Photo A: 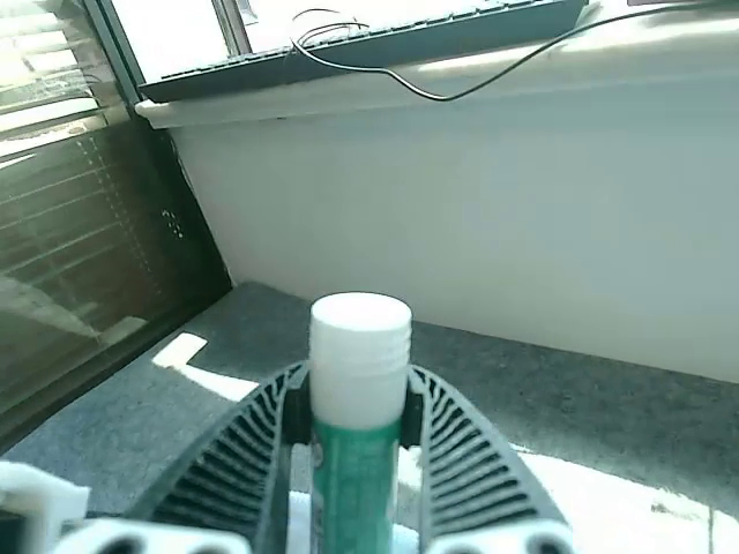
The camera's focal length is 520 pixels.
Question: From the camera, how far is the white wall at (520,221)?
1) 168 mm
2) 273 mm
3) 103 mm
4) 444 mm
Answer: 4) 444 mm

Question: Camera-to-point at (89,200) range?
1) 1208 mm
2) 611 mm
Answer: 2) 611 mm

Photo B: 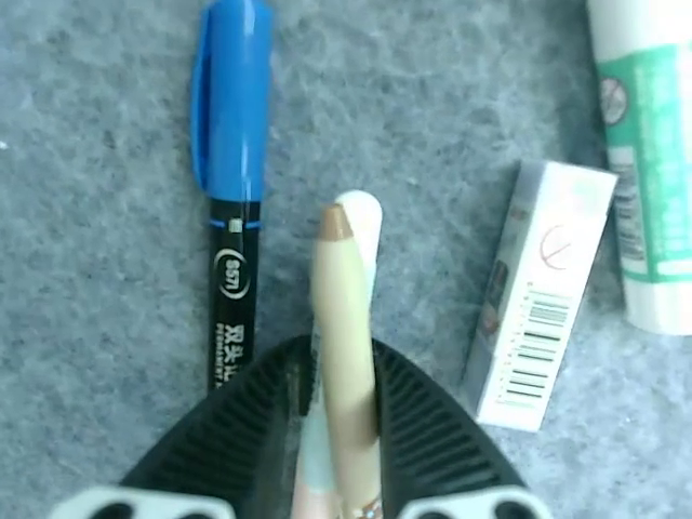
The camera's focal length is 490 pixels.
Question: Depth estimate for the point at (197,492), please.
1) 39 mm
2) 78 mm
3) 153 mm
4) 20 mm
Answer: 2) 78 mm

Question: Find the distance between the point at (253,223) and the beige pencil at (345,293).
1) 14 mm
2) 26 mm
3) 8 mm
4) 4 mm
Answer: 2) 26 mm

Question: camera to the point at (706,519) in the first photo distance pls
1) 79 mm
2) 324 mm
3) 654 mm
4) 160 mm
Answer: 2) 324 mm

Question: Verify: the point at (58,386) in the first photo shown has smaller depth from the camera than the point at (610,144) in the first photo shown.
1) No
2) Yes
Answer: 1) No

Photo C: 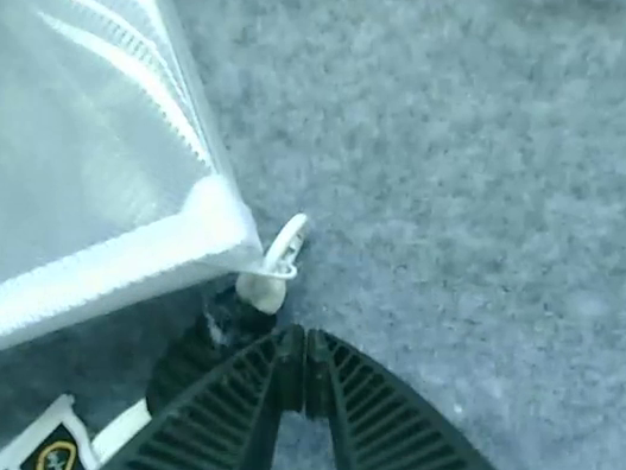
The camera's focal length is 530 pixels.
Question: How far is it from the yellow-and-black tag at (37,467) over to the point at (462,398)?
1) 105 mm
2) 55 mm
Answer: 1) 105 mm

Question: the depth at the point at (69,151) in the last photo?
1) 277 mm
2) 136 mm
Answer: 2) 136 mm

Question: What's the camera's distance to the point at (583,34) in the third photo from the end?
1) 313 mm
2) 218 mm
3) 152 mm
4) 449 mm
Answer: 1) 313 mm

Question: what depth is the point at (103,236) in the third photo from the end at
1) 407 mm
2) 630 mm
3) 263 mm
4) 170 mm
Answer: 2) 630 mm

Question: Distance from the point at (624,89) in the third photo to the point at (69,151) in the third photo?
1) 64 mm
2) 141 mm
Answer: 2) 141 mm

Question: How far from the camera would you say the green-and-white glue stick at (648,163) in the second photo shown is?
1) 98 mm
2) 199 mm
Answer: 1) 98 mm

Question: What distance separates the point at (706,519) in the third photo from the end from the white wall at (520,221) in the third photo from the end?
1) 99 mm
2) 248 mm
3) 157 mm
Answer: 2) 248 mm

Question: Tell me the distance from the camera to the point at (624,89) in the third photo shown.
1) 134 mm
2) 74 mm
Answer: 1) 134 mm

